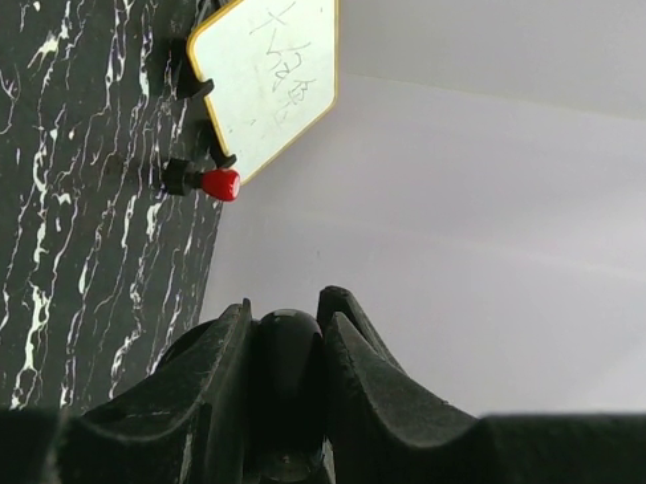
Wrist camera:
is the point at (577, 306) more distant from the lens than the point at (352, 366)
Return a boolean. -> True
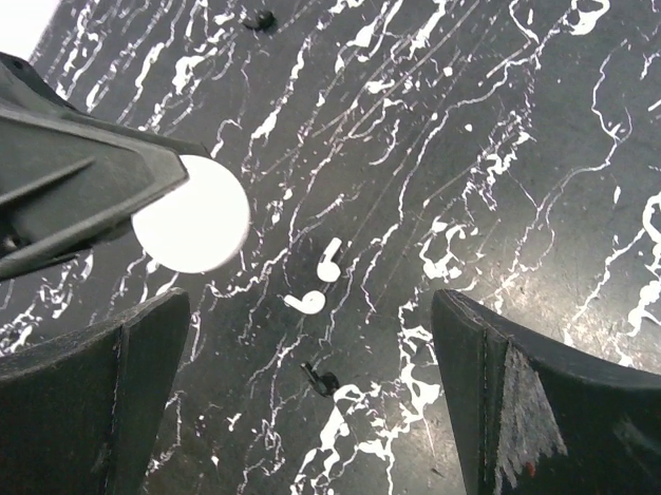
is the point at (591, 334) more distant from the lens than the point at (56, 205)
Return a boolean. -> True
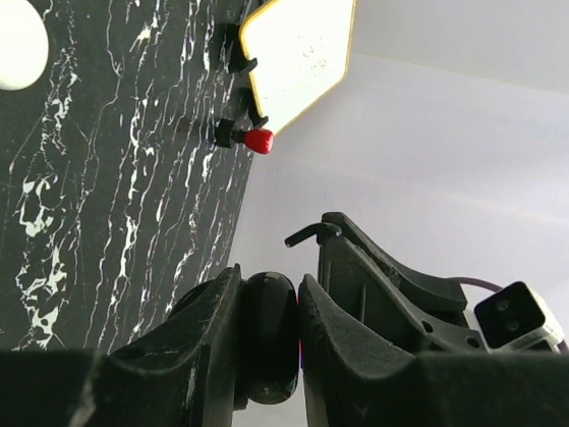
is the point at (239, 260) more distant from the lens than the point at (383, 361)
Return a boolean. -> True
